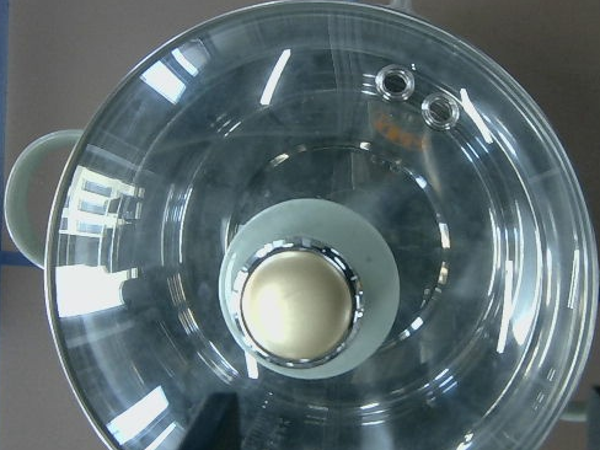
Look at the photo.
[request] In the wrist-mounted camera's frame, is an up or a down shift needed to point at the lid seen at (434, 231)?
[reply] Up.
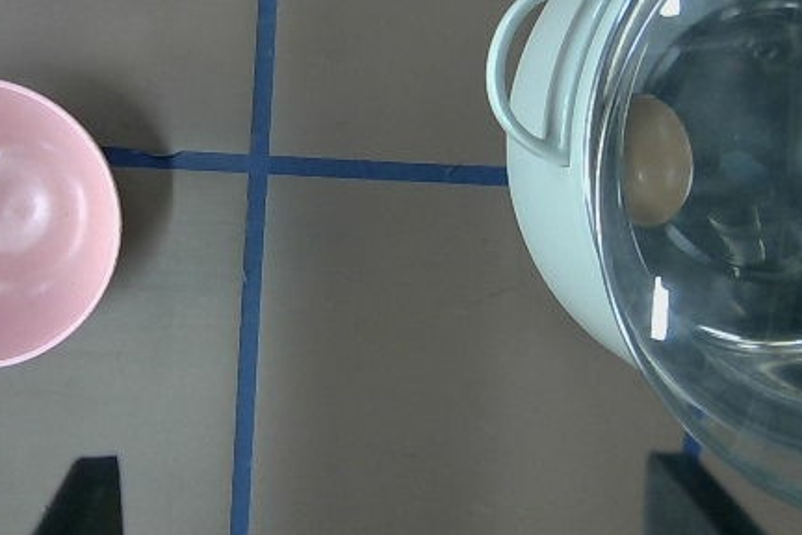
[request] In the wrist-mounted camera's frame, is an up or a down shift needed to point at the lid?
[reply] Up.
